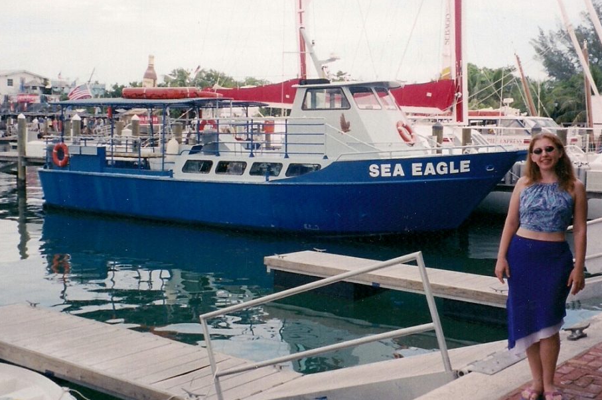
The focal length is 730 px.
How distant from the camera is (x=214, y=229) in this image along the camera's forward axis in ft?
61.5

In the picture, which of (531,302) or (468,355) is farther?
(468,355)

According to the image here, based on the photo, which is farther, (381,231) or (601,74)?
(601,74)

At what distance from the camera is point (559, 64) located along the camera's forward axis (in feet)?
83.1

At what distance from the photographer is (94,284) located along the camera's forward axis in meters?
13.2

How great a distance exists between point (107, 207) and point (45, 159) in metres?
4.68

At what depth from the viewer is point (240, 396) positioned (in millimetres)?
6121

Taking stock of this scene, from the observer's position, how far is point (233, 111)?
26775mm

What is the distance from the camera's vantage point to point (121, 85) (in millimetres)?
67890

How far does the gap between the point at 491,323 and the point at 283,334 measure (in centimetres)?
283

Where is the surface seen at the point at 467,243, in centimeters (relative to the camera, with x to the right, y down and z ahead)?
(389, 102, 1702)

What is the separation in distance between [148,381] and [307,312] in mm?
4942

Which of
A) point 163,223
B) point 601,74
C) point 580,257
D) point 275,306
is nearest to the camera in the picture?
point 580,257

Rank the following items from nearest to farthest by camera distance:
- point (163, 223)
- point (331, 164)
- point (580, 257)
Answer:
point (580, 257)
point (331, 164)
point (163, 223)

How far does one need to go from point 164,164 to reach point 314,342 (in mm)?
11413

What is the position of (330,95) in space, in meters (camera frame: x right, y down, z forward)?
(0.72, -2.51, 17.61)

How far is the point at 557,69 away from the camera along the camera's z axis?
25887 mm

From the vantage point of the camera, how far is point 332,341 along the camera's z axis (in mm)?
9876

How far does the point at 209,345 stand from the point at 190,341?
149 inches

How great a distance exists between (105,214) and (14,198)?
6.50 metres

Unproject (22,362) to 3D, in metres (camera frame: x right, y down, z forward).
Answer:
(-2.82, 1.65, 7.42)

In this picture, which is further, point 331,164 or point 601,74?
point 601,74

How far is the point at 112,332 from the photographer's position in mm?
8097
